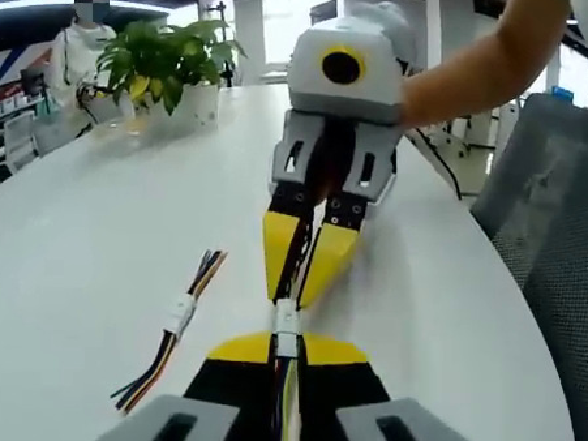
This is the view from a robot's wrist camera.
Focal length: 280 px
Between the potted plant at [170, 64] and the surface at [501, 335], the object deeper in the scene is the potted plant at [170, 64].
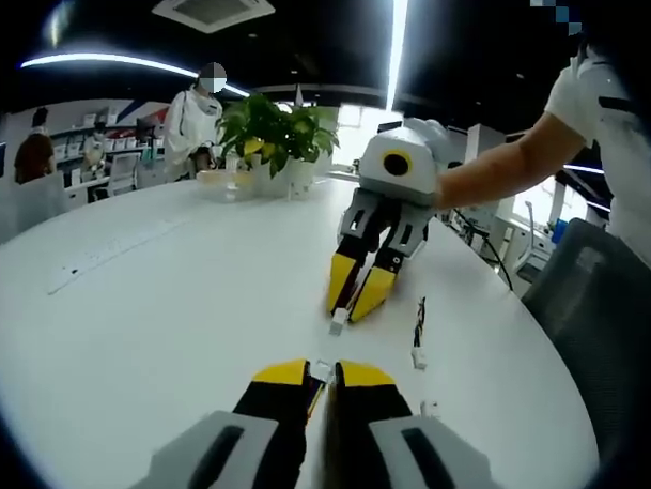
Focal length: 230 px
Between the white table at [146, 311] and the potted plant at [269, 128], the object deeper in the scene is the potted plant.
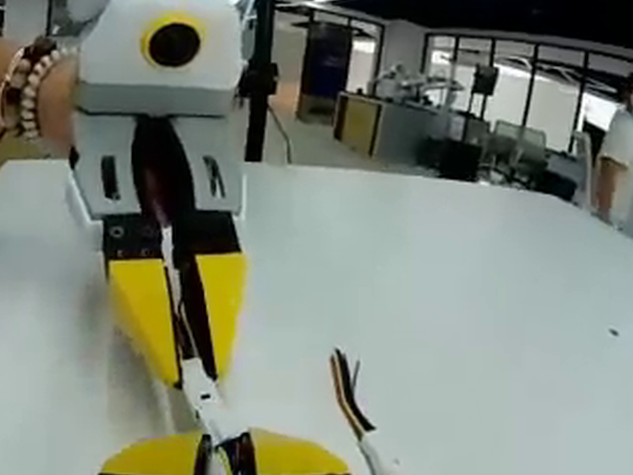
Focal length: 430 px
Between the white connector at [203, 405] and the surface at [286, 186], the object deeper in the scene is the surface at [286, 186].
